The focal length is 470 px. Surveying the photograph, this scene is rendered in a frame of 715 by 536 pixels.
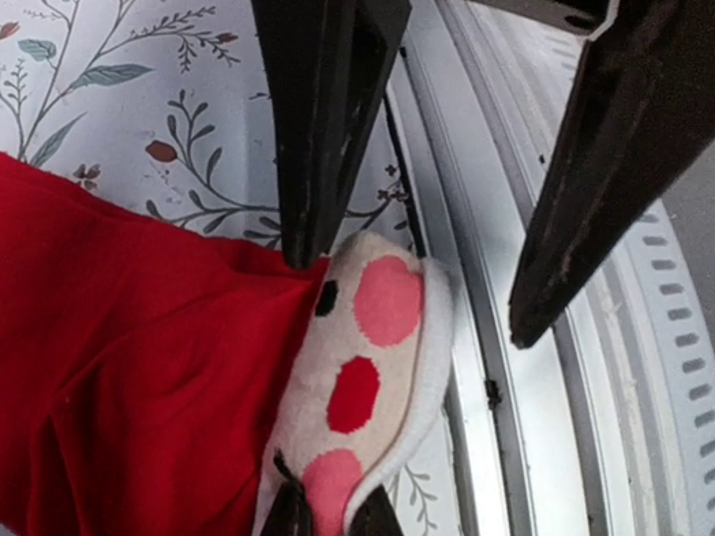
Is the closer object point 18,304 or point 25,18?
point 18,304

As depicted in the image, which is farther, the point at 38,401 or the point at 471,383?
the point at 471,383

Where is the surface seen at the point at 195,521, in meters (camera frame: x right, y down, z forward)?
(-0.035, 0.056, 0.087)

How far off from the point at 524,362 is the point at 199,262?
0.318 ft

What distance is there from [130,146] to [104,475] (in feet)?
0.321

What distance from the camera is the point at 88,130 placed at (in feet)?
0.425

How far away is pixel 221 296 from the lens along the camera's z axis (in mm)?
103

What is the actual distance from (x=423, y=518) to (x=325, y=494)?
0.043m

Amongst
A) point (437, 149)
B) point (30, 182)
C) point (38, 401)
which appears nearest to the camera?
point (38, 401)

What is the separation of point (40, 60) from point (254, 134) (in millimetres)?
95

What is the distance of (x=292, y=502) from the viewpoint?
0.080 meters

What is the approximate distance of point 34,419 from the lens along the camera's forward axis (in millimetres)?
86

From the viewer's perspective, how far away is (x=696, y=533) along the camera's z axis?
12.0 cm

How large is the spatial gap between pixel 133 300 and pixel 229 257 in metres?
0.027

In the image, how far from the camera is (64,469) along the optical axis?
8.2 cm

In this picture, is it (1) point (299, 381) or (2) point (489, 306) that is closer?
(1) point (299, 381)

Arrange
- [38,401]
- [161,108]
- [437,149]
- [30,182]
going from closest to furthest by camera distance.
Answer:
[38,401]
[30,182]
[161,108]
[437,149]

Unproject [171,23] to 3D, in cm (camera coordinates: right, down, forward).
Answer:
(-7.3, -9.8, 15.8)

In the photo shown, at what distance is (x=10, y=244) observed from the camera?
10.2 cm

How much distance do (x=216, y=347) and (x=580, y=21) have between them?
0.378 ft

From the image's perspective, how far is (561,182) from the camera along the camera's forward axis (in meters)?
0.093

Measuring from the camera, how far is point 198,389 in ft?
0.306

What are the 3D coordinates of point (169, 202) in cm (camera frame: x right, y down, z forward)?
(-5.4, -1.9, 12.6)
